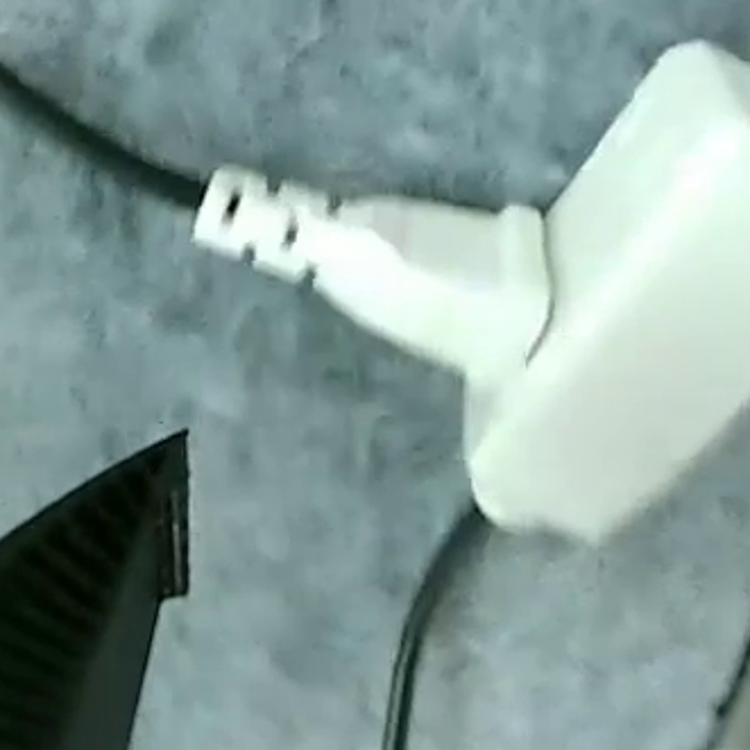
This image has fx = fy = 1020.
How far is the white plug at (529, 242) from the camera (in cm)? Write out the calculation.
Physical size ≈ 4.3 cm
Edge pixels: (420, 357), (715, 46)
Size in the image = √((715 - 420)² + (357 - 46)²) = 429 px
Distance from the camera = focal length · physical size / size in the image = 1020 · 4.3 / 429 = 10.2 cm
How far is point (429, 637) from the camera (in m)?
0.152
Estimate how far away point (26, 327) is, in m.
0.129
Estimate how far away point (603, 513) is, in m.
0.108
